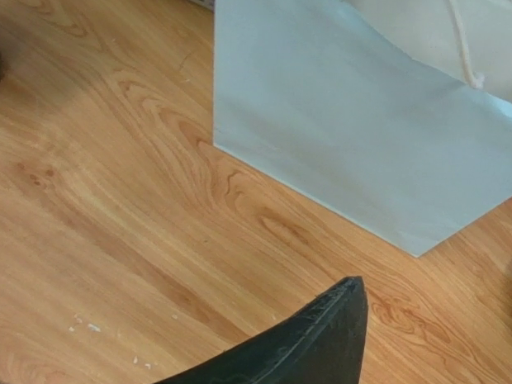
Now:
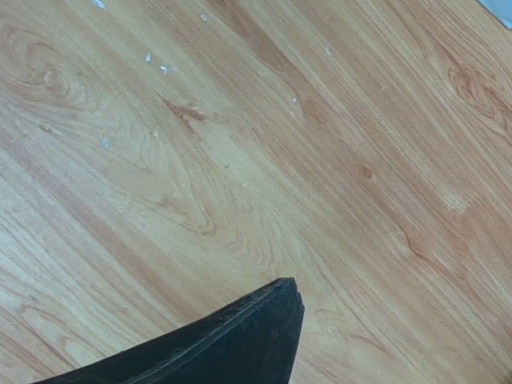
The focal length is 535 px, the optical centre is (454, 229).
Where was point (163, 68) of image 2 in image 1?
[147, 365]
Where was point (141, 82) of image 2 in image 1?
[132, 380]
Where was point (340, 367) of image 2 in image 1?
out of view
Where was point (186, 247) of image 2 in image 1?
out of view
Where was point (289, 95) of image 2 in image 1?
hidden
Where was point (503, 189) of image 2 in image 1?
out of view
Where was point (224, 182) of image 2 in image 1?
out of view
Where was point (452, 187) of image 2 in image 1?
out of view
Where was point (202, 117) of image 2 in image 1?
out of view
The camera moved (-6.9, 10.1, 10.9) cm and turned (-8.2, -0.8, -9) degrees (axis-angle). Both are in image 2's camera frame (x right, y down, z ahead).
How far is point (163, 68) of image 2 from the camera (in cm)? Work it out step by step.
Match in image 1: (147, 365)
Lens distortion: small
With the camera's turn undone = (147, 365) rotated by (8.2, 0.8, 9) degrees = (151, 238)
Parallax in y = 238 − 68 = 170 px
Pixels from centre = 238 − 229 = 9 px
Depth = (focal length × move down − pixels from centre × move ahead) / parallax = (535 × 10.1 − 9 × 10.9) / 170 = (5403.5 − 98.1) / 170 = 5305.4 / 170 = 31.2 cm
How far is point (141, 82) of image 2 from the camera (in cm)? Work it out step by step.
Match in image 1: (132, 380)
Lens distortion: small
With the camera's turn undone = (132, 380) rotated by (8.2, 0.8, 9) degrees = (136, 250)
Parallax in y = 250 − 82 = 168 px
Pixels from centre = 250 − 229 = 21 px
Depth = (focal length × move down − pixels from centre × move ahead) / parallax = (535 × 10.1 − 21 × 10.9) / 168 = (5403.5 − 228.9) / 168 = 5174.6 / 168 = 30.8 cm
